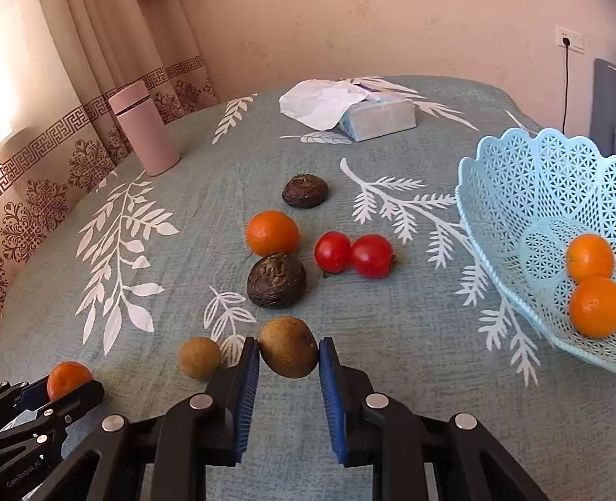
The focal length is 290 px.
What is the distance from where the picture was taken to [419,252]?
20.1cm

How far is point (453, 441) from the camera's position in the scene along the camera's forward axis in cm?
5.7

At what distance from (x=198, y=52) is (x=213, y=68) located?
0.333 feet

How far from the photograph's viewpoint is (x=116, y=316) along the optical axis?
0.22 meters

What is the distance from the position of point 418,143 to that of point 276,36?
2.951ft

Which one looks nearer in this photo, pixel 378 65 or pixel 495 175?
pixel 495 175

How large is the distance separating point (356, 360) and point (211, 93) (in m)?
1.14

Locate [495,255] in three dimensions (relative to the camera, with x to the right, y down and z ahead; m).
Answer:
(0.125, 0.000, 0.166)

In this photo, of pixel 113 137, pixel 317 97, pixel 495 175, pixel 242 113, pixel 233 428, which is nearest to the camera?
pixel 233 428

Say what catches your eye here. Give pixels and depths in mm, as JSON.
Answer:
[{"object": "tissue pack", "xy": [376, 116], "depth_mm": 321}, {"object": "light blue lattice basket", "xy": [503, 190], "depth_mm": 196}, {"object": "pink flask", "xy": [144, 127], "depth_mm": 379}, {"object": "brownish-green round fruit", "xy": [288, 346], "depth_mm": 111}]

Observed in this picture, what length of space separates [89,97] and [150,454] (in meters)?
0.73

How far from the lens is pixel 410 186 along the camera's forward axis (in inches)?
10.19

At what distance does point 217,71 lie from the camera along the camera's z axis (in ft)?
3.20

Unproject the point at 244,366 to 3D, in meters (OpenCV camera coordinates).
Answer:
(-0.021, 0.040, 0.093)

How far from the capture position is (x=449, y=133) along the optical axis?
0.32 metres

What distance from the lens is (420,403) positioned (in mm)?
129

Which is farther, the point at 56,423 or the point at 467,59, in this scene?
the point at 467,59

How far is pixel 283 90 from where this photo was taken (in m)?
0.50
